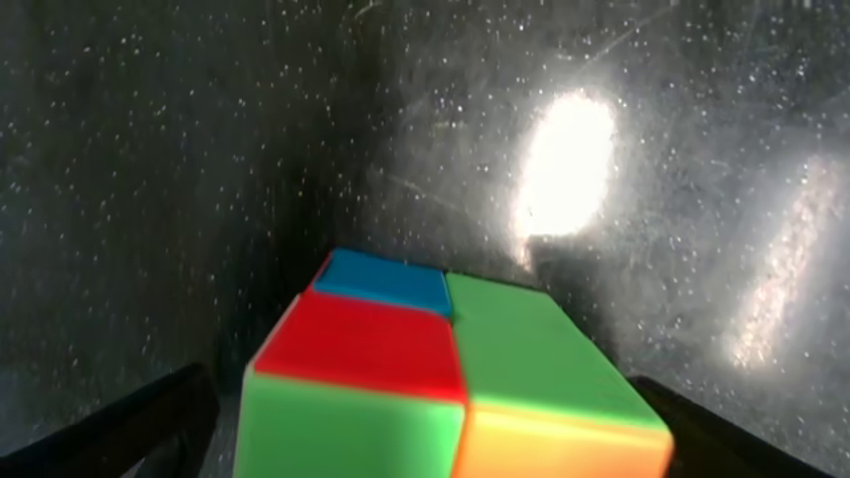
Which way should the end effector shift to line up with the bright oval glare at (569, 158), left or right? -> right
tcp to the bright oval glare at (569, 158) along the approach axis, how far
Answer in meters. -> about 0.019m
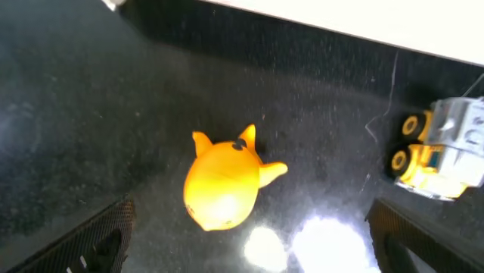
Which way should the end effector shift to line up with the yellow truck at (443, 148), left or right? -> right
tcp to the yellow truck at (443, 148) along the approach axis, how far
Answer in meters. -> about 0.143m
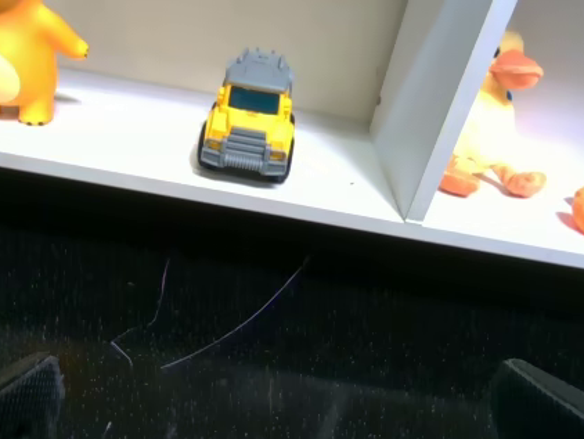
Which way should the end effector shift to line up with the orange duck at (11, 57), left or right? -> left
tcp to the yellow truck at (252, 114) along the approach axis, how far
Answer in meters. -> about 0.223m
